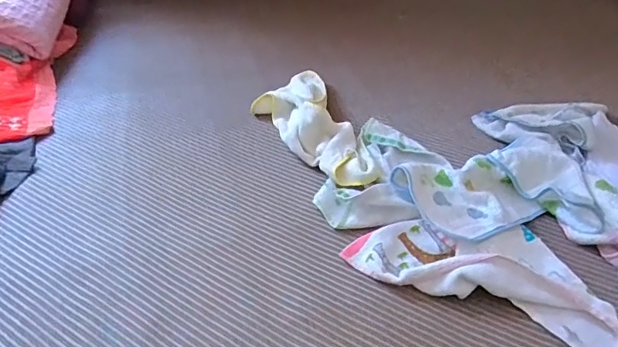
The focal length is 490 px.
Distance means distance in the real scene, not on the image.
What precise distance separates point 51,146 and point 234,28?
0.660m

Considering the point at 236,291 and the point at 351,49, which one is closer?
the point at 236,291

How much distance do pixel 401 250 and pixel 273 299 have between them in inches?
7.62

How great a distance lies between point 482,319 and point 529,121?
0.434 m

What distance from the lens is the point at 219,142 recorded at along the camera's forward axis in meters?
0.923

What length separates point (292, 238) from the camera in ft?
2.373

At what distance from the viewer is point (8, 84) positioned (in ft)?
3.380

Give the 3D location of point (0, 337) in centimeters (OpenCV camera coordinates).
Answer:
(-38.1, 20.3, 60.1)

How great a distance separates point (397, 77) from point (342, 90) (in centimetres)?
14.0

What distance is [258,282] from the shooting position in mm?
660

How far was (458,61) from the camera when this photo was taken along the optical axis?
1150mm

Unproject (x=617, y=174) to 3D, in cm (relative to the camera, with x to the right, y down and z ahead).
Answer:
(48.8, 0.2, 77.0)

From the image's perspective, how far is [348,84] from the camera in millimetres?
1076

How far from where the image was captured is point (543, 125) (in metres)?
0.853

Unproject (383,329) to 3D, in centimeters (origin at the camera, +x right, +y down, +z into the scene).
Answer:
(9.2, 19.1, 59.4)

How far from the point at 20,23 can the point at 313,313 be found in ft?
3.067

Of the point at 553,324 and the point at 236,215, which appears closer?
the point at 553,324

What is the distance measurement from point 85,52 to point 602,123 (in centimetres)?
117.6

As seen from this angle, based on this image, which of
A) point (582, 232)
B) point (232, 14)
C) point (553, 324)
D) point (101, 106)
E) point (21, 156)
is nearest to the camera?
point (553, 324)

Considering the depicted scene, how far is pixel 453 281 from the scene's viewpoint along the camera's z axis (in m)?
0.619

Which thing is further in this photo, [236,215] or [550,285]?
[236,215]

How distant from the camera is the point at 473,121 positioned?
92.7 cm

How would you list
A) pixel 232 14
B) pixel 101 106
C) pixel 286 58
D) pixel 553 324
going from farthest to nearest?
pixel 232 14 → pixel 286 58 → pixel 101 106 → pixel 553 324
